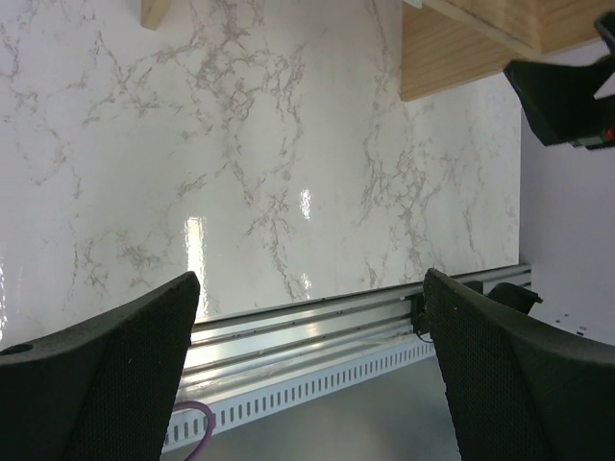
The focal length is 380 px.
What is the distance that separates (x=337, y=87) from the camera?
52.8 cm

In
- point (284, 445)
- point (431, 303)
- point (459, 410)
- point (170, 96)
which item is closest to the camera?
point (459, 410)

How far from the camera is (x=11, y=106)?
0.33 meters

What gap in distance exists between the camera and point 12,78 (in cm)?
32.7

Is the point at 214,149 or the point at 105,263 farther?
the point at 214,149

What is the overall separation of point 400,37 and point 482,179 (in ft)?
1.04

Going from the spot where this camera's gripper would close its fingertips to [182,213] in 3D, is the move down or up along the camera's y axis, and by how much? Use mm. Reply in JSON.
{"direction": "up", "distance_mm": 38}

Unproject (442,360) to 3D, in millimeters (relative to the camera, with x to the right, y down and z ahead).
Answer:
(44, 44, 128)

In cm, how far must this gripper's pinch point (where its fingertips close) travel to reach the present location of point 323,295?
38.7

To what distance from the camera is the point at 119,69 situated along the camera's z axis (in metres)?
0.37

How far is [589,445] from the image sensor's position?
6.3 cm

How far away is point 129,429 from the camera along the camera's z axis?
95 mm

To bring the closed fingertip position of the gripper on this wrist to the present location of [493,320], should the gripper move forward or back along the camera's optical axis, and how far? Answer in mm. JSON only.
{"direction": "back", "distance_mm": 56}

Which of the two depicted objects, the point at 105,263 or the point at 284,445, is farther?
the point at 284,445

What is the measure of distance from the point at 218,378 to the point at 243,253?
0.15 meters

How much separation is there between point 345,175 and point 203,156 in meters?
0.21

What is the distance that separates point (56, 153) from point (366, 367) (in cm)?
48.5

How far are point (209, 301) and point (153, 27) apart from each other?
0.30 m

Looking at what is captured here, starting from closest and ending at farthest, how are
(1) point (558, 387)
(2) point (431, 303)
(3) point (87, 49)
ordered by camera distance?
(1) point (558, 387) < (2) point (431, 303) < (3) point (87, 49)

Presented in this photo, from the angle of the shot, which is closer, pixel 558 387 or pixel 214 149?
pixel 558 387

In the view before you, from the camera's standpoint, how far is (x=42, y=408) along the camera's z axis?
2.57 inches

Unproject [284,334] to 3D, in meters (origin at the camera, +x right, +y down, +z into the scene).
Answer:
(-0.037, 0.135, 0.494)

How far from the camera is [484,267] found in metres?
0.75

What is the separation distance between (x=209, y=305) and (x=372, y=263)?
0.26m

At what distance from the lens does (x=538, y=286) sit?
33.20 inches

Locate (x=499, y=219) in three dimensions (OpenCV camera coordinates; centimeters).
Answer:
(38.7, -2.5, 77.7)

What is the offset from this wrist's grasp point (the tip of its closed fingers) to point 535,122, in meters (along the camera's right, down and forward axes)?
(0.191, -0.111, 0.167)
